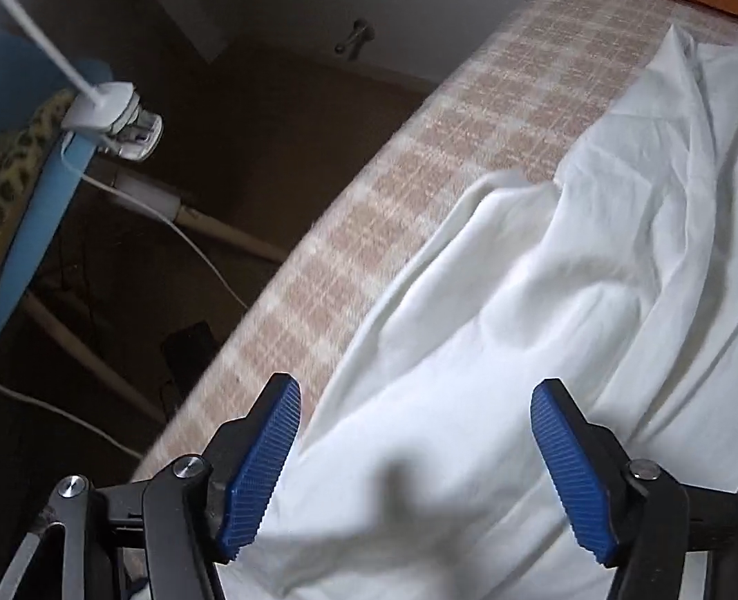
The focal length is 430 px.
[INFO] depth reading for the surface at (283, 410): 107 millimeters.
[INFO] depth reading for the surface at (396, 355): 179 millimeters.
[INFO] depth reading for the surface at (59, 378): 885 millimeters.
[INFO] depth reading for the surface at (608, 297): 141 millimeters.
[INFO] depth reading for the surface at (356, 525): 157 millimeters.
[INFO] depth reading for the surface at (452, 233): 171 millimeters.
[INFO] depth of the surface at (412, 435): 163 millimeters.
[INFO] estimated 3D distance, the surface at (356, 525) to the surface at (283, 410): 82 millimeters.
